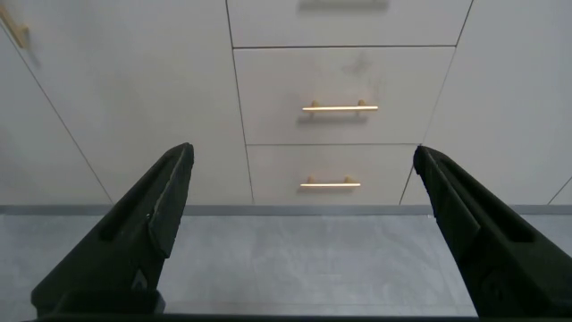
Guess how far the drawers at (344, 94) is from the lens. (Unit: centimetres) Tell me briefly. Answer: Close to 60.2 cm.
Does the surface at (490, 164) sit beyond the 140 cm mark from the camera? Write 1 for yes and 0 for no. Answer: 0
Which is more close to camera, the surface at (243, 204) or the surface at (108, 106)? Tell me briefly. Answer: The surface at (108, 106), it seems.
What is the distance between the camera and the surface at (497, 151) (centimetres)? Tell me briefly. Answer: 72.0 cm from the camera.
